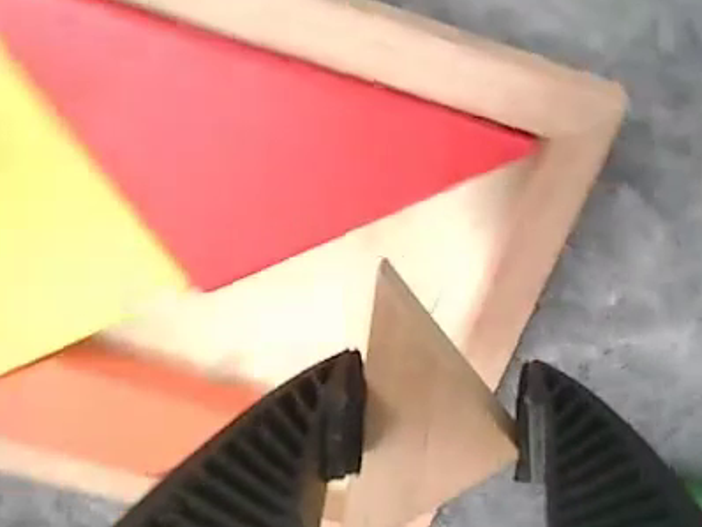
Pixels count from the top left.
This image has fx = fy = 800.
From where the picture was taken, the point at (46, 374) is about 17.2cm away.
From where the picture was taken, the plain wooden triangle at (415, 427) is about 12.1cm away.
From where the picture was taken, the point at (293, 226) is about 14.4cm away.
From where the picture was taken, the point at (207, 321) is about 16.6cm away.
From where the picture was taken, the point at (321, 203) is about 14.1cm away.
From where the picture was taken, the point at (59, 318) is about 16.3cm away.
